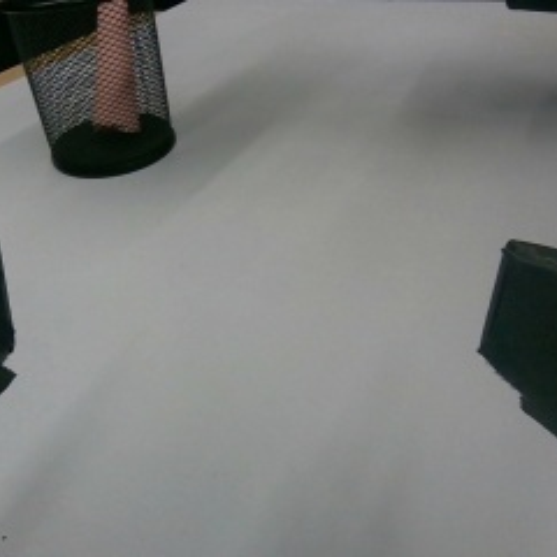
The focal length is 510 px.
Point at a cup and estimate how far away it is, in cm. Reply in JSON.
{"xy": [93, 89], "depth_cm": 28.6}
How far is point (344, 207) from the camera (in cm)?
26.0
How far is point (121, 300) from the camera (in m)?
0.223
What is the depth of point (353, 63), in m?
0.420
